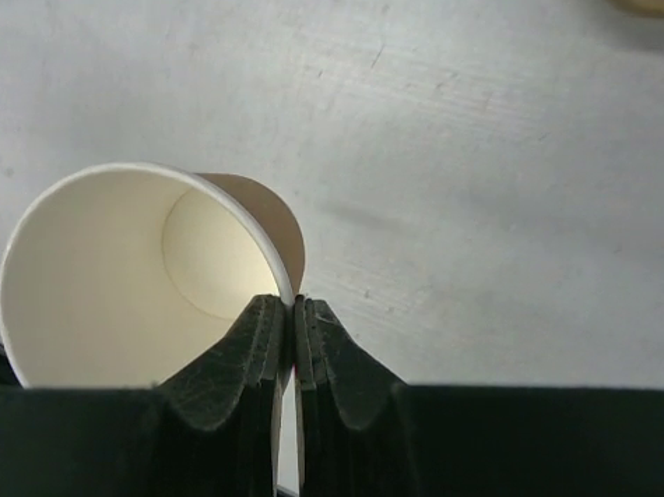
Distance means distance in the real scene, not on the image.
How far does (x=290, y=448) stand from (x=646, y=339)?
22.5 centimetres

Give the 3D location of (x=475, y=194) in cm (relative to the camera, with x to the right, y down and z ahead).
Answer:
(8.2, -3.1, 31.9)

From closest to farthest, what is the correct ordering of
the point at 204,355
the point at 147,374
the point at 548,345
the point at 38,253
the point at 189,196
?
the point at 204,355 → the point at 38,253 → the point at 147,374 → the point at 189,196 → the point at 548,345

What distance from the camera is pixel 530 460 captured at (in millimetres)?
32

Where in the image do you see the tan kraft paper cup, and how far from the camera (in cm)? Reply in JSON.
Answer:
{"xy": [113, 258], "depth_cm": 19.1}

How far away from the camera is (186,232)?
22.2 centimetres

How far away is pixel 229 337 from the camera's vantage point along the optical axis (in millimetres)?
106

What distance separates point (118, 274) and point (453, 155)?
0.202m

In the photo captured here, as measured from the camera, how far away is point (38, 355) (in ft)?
0.525

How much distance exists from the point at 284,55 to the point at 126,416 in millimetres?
330

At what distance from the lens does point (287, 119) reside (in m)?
0.341

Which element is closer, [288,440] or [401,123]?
[401,123]

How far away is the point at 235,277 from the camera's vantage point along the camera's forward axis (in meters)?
0.226

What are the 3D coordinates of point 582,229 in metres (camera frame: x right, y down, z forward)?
(0.136, -0.011, 0.308)

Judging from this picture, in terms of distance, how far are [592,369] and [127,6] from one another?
368mm

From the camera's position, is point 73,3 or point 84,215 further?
point 73,3

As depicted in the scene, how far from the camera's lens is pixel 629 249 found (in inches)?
11.95

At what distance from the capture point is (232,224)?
0.219 meters
